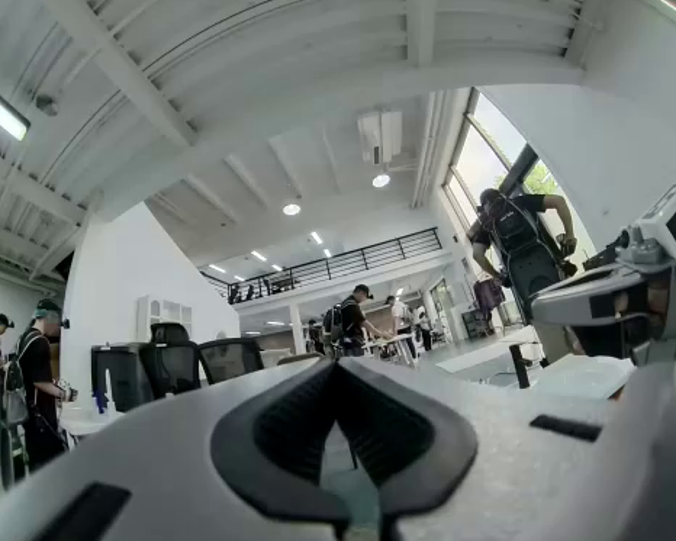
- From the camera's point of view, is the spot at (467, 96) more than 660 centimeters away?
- No
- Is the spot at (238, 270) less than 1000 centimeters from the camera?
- Yes
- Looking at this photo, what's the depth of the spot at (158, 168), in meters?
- 1.383 meters
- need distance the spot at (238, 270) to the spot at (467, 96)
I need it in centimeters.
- 840.6 centimeters
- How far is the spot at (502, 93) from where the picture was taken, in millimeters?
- 2299 millimeters
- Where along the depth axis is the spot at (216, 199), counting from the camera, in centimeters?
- 615.6 centimeters
